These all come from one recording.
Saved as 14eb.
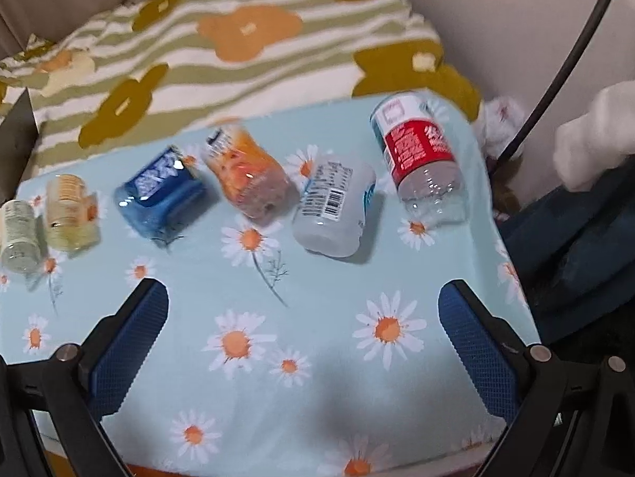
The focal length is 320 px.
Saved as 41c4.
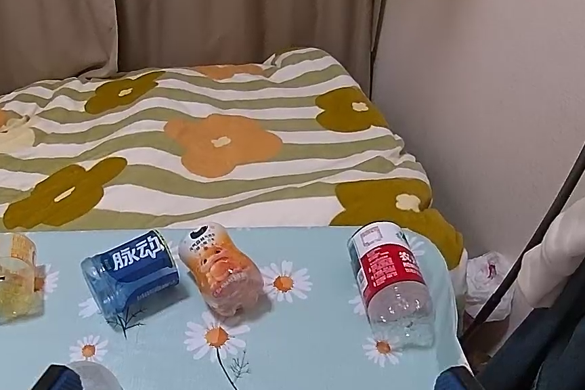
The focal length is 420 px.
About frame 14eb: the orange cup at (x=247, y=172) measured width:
55 mm
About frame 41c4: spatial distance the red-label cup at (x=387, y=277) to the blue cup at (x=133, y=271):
241 mm
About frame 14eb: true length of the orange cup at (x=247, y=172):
104 mm
